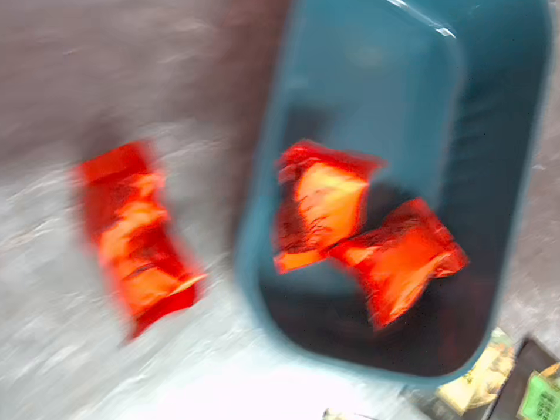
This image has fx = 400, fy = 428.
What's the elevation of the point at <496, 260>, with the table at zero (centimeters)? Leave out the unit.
6.0
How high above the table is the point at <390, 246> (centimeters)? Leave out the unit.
4.3
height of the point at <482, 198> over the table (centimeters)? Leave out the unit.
4.1
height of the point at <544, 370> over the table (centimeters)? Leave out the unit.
0.0
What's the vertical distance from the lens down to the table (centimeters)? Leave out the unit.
24.3
